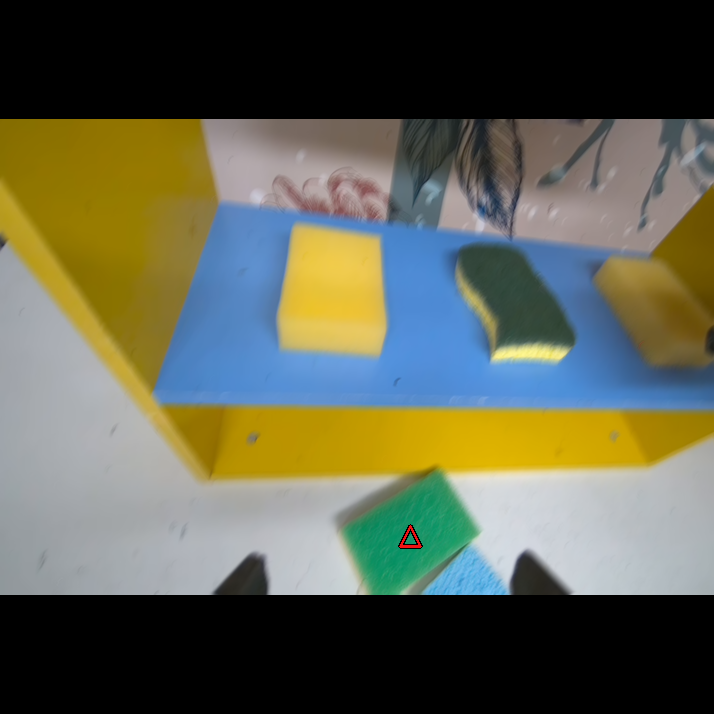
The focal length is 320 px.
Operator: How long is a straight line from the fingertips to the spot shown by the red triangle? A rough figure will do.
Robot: 213 mm.
